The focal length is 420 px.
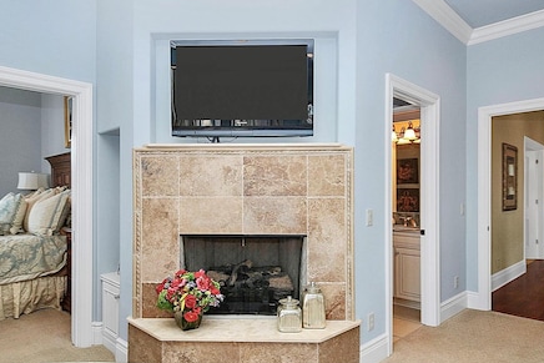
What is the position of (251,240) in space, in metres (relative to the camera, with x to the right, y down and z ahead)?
(-0.15, 0.41, 2.90)

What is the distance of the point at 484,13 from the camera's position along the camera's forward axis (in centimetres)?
400

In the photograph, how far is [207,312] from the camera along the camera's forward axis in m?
2.79

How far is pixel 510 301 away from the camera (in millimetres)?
4652

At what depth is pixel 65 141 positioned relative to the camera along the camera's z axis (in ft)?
18.1

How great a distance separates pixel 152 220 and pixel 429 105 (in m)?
2.63

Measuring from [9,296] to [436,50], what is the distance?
4554 millimetres

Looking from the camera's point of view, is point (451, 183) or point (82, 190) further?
point (451, 183)

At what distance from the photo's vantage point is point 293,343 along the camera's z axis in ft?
7.94

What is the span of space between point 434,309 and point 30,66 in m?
3.80

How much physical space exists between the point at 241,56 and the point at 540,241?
24.0 ft

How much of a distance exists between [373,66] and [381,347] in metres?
2.00

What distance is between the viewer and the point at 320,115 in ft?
9.83

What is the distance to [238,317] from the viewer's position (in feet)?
9.00

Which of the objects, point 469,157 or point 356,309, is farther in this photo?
point 469,157

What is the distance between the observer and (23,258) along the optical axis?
13.1ft

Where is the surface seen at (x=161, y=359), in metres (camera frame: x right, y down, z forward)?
(-0.65, 1.05, 2.41)

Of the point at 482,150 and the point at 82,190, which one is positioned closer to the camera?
the point at 82,190

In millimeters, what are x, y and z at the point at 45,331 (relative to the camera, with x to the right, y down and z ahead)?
(-1986, 1312, 3566)

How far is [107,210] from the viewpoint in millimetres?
3336

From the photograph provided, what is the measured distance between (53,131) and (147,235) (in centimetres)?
428
